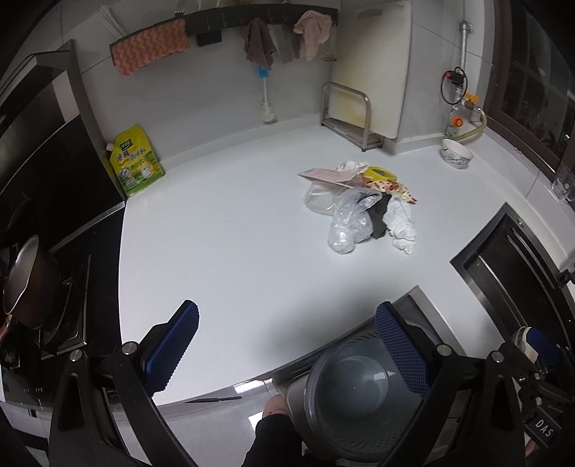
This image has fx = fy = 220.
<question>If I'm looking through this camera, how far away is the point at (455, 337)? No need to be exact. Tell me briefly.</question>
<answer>The depth is 9 inches.</answer>
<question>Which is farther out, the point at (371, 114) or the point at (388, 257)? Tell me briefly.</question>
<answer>The point at (371, 114) sits farther back.</answer>
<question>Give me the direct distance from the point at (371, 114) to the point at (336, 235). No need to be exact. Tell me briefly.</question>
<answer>Best guess: 15 inches.</answer>
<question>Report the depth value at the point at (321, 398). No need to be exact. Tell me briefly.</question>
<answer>It's 17 inches away.</answer>
